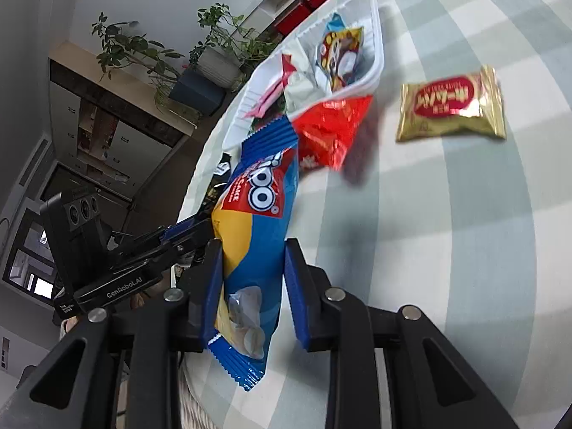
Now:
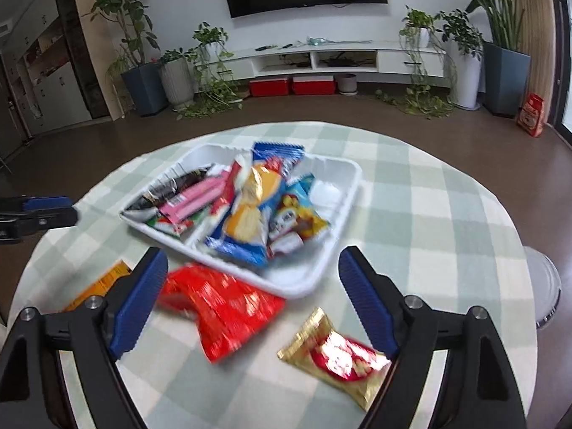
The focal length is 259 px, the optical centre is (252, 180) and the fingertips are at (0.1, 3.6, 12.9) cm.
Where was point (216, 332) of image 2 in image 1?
[330, 144]
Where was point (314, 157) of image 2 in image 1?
[336, 9]
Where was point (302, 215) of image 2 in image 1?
[341, 36]
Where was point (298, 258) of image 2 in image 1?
[362, 67]
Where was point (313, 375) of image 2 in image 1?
[434, 135]
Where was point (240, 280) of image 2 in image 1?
[328, 103]
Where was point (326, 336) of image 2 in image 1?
[418, 93]
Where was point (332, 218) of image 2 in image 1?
[371, 31]
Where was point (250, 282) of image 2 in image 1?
[336, 99]
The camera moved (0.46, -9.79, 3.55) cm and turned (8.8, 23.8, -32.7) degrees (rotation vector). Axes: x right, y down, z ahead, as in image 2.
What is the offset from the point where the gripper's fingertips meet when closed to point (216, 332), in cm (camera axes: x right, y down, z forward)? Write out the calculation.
In image 1: (330, 144)
Lens distortion: too large to triangulate
Depth ≈ 16.3 cm
Right of the camera ≈ -2.6 cm
Down from the camera ≈ 10.9 cm
Offset = (right, down, depth) - fingertips = (-2.6, 10.9, 16.3) - (0.1, 3.6, 12.9) = (-2.7, 7.3, 3.4) cm
Would the fingertips close on that exact spot? no
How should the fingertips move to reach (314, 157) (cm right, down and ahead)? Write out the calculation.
In image 1: (336, 9)
Lens distortion: too large to triangulate
Depth ≈ 33.7 cm
Right of the camera ≈ 8.3 cm
Down from the camera ≈ -3.1 cm
Offset = (right, down, depth) - fingertips = (8.3, -3.1, 33.7) - (0.1, 3.6, 12.9) = (8.2, -6.7, 20.8) cm
Would the fingertips close on that exact spot? no
